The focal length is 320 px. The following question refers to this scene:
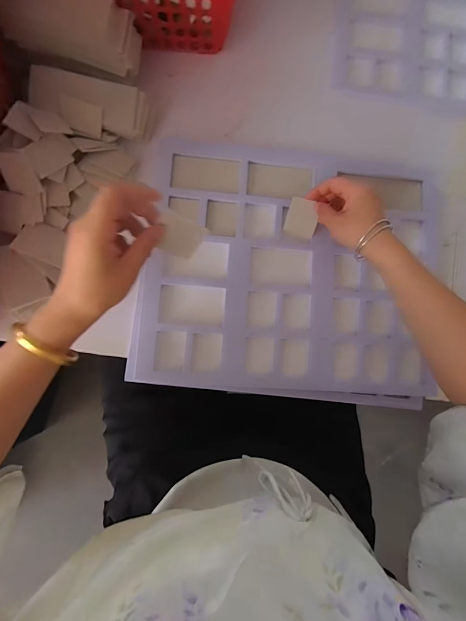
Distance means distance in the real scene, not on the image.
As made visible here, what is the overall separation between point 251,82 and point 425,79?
0.283 m

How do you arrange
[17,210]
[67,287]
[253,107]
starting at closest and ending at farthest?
[67,287], [17,210], [253,107]

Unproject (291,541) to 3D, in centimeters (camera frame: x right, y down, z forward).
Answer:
(4.4, 17.5, 23.9)

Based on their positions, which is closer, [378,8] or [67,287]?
[67,287]

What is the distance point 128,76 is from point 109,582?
568 mm

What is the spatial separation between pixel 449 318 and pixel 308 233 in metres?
0.217

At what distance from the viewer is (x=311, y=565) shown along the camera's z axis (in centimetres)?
22.2

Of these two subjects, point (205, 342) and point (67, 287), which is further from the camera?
point (205, 342)

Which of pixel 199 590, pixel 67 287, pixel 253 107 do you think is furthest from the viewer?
pixel 253 107

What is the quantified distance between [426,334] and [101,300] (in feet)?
1.064

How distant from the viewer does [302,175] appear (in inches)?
18.79

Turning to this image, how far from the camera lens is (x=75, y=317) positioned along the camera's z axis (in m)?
0.279

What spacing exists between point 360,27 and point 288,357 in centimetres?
55.0

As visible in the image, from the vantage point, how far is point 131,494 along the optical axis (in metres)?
0.453

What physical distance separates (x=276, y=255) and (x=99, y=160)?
291 millimetres

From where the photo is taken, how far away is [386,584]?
0.197m

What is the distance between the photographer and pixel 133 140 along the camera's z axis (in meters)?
0.460

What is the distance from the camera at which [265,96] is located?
497mm

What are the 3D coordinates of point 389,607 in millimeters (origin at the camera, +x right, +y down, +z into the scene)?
(92, 174, 185)

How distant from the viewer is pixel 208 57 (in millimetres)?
492

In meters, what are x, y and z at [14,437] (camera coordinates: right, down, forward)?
(-0.210, 0.122, 0.302)

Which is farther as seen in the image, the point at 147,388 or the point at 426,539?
the point at 147,388

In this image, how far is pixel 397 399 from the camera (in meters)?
0.462
